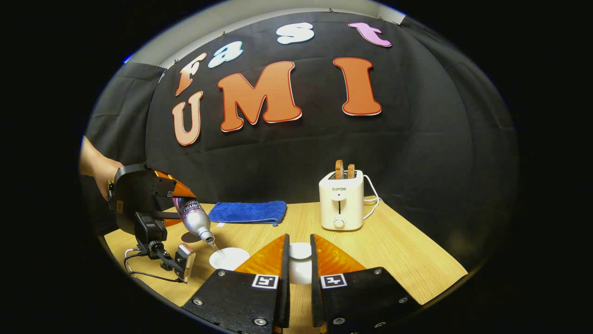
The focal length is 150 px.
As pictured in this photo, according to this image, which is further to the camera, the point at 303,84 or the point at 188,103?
the point at 188,103

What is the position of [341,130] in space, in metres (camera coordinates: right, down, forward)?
(0.164, -0.172, 0.520)

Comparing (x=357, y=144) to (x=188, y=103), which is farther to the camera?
(x=188, y=103)

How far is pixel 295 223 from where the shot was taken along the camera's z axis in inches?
18.49

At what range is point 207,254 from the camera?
281 millimetres

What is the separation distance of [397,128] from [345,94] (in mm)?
252

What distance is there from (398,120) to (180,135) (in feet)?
3.58

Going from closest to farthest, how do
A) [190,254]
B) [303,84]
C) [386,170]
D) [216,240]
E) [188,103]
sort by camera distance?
1. [190,254]
2. [216,240]
3. [303,84]
4. [386,170]
5. [188,103]

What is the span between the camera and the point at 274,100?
1.702ft

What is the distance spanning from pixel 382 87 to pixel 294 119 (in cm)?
39.2

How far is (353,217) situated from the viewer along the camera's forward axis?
350mm

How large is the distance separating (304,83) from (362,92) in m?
0.23

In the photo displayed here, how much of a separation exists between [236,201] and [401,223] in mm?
707

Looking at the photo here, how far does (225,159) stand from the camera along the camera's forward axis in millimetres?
623

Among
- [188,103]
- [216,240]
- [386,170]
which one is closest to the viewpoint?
[216,240]

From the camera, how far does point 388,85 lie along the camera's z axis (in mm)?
407

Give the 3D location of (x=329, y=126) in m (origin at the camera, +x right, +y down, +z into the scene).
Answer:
(0.120, -0.189, 0.522)

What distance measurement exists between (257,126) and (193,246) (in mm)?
552

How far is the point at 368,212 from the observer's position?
0.45 meters

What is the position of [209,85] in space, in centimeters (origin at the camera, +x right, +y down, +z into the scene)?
(-45.1, -49.4, 53.2)

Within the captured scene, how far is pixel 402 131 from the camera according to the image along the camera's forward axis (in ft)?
1.50

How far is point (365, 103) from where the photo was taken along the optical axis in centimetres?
45.9
